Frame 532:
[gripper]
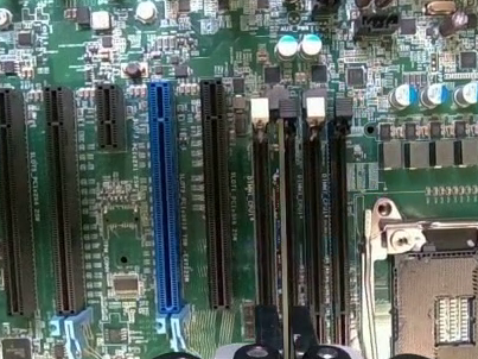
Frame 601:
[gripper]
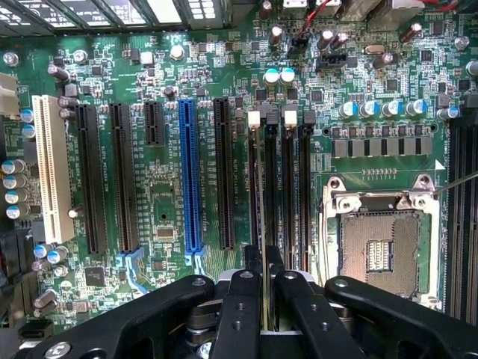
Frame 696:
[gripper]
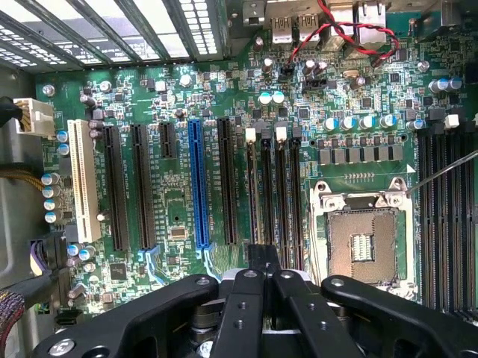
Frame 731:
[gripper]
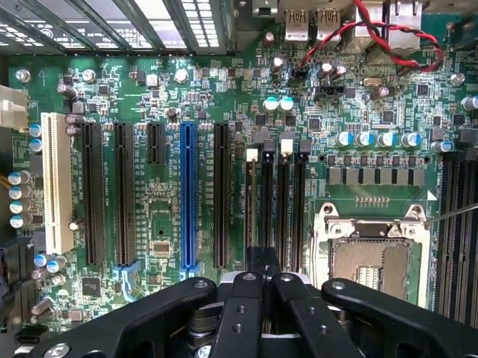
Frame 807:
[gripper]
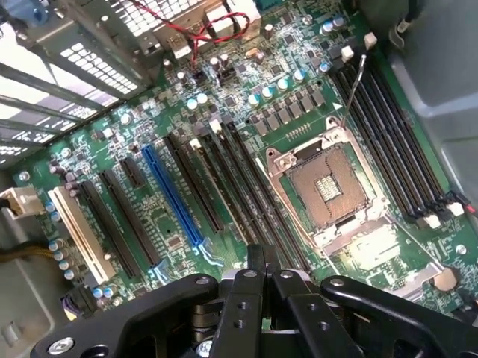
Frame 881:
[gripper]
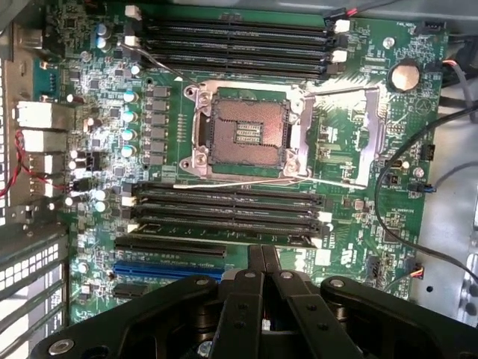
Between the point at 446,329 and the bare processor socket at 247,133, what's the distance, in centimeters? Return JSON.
{"value_cm": 17.4}
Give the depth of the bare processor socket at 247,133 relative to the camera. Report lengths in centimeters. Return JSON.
{"value_cm": 22.6}
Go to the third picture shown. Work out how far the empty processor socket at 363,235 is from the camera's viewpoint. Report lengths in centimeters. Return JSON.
{"value_cm": 21.5}
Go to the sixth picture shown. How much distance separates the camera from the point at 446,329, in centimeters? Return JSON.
{"value_cm": 7.8}
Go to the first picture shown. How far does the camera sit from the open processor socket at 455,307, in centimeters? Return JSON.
{"value_cm": 18.8}
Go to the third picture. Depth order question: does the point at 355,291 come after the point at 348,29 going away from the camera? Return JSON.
{"value": false}
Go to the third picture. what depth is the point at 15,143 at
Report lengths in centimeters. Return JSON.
{"value_cm": 20.0}
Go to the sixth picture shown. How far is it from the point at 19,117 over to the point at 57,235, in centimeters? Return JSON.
{"value_cm": 9.3}
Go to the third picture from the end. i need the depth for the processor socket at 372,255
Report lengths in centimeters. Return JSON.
{"value_cm": 19.1}
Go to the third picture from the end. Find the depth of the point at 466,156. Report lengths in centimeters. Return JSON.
{"value_cm": 17.0}
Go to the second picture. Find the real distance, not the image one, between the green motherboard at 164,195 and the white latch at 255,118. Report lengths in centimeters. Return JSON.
{"value_cm": 7.4}
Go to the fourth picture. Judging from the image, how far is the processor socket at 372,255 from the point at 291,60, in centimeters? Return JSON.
{"value_cm": 13.4}
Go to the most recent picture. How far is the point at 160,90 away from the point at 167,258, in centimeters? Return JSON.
{"value_cm": 13.3}
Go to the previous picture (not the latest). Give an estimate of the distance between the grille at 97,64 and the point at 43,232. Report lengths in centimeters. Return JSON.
{"value_cm": 16.1}
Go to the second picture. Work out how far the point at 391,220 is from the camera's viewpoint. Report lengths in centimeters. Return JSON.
{"value_cm": 18.3}
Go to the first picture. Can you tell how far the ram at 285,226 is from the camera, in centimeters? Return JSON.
{"value_cm": 18.1}
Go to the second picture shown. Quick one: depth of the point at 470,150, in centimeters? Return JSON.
{"value_cm": 17.8}
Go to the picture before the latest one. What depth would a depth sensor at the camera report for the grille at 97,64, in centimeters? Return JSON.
{"value_cm": 17.3}
